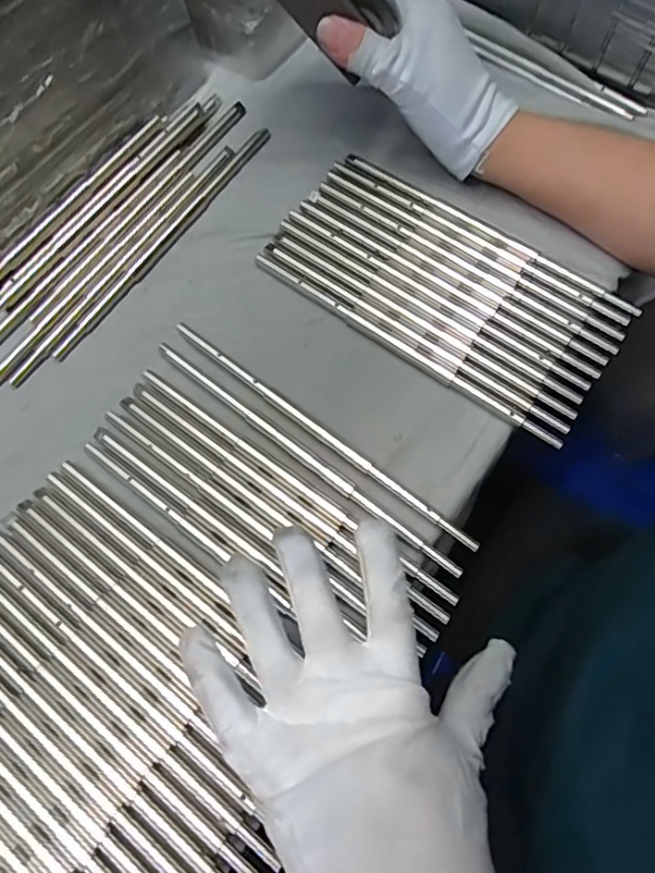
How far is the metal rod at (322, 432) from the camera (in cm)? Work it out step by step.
Edges: (177, 327), (475, 550)
Physical size ≈ 21.0 cm
Size in the image = √((475 − 177)² + (550 − 327)²) = 372 px
Focal length ≈ 560 px
Distance from the camera = focal length × physical size ÷ size in the image = 560 × 21.0 ÷ 372 = 31.6 cm
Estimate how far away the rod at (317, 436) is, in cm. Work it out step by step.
Edges: (176, 326), (474, 549)
Physical size ≈ 20.5 cm
Size in the image = √((474 − 176)² + (549 − 326)²) = 372 px
Distance from the camera = focal length × physical size ÷ size in the image = 560 × 20.5 ÷ 372 = 30.9 cm
